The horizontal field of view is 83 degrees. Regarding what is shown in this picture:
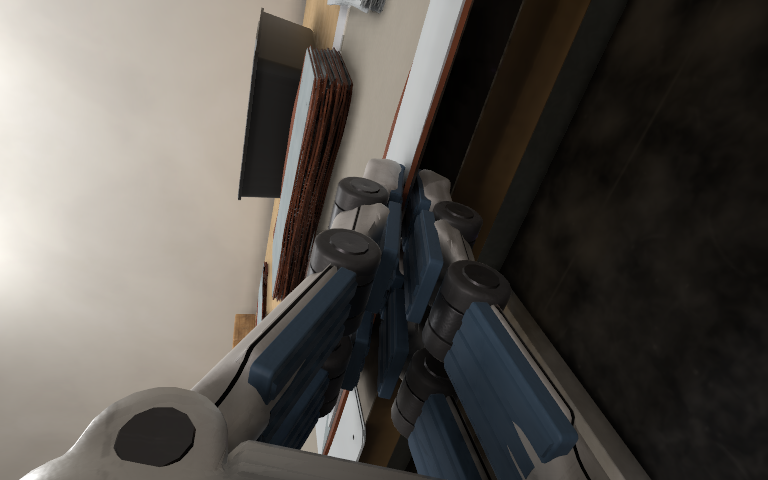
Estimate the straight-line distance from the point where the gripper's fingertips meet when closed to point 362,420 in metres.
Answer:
0.14

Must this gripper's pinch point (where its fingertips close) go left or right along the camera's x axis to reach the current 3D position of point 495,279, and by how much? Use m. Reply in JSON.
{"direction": "right", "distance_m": 0.022}

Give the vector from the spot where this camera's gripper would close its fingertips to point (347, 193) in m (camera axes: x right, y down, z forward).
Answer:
(-0.012, -0.015, -0.030)

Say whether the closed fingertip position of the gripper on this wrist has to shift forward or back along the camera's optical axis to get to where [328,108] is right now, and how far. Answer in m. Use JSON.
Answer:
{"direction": "forward", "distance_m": 0.216}

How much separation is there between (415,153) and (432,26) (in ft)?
0.25

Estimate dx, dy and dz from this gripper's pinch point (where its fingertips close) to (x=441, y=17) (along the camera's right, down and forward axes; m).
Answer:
(0.018, -0.080, 0.004)

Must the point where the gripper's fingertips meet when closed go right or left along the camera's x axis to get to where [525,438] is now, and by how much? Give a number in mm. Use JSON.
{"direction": "right", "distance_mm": 21}

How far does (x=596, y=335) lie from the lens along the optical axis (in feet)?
3.41

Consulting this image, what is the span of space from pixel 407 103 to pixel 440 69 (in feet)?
0.24

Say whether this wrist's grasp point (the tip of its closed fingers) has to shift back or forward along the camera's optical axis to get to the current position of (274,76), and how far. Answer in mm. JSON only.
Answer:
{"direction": "forward", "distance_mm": 359}

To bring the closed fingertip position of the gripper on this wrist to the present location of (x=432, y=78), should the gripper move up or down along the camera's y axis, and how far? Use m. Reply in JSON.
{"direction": "up", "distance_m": 0.054}

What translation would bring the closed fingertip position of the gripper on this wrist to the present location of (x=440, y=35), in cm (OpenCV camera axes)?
(1.6, -7.0, -0.5)

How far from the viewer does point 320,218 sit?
455mm

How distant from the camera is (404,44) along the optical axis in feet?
0.84

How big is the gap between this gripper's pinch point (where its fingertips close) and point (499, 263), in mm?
1333

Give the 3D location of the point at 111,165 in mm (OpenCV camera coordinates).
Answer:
(-632, -173, 1015)

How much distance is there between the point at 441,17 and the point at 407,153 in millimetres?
48

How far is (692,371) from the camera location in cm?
81.8

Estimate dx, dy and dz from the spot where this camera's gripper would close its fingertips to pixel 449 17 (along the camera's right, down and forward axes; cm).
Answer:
(1.8, -7.0, -1.5)

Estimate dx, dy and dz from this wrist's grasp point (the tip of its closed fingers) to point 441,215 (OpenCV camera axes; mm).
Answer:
(14, -9, -26)
